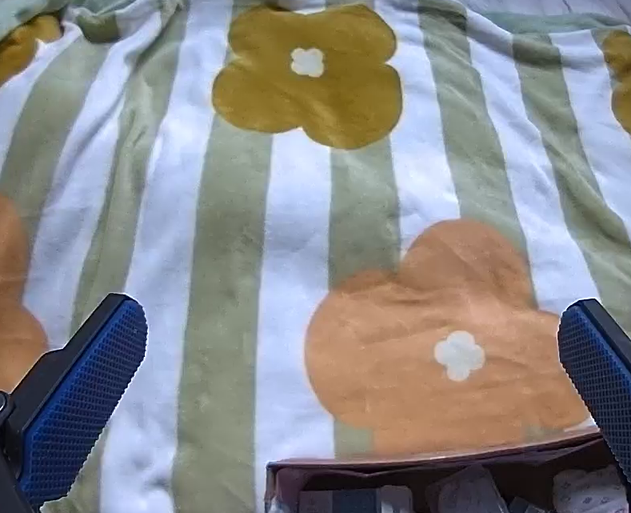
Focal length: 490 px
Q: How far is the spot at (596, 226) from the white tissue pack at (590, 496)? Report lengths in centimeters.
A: 32.6 cm
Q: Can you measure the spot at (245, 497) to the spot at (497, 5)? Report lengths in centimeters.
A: 85.8 cm
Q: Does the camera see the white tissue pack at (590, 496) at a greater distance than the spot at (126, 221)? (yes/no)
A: no
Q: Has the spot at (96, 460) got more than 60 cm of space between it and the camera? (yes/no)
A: no
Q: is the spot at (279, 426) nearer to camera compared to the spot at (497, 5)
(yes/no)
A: yes
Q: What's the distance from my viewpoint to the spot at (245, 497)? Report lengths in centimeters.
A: 41.7 cm
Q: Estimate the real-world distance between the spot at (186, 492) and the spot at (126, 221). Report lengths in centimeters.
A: 30.1 cm
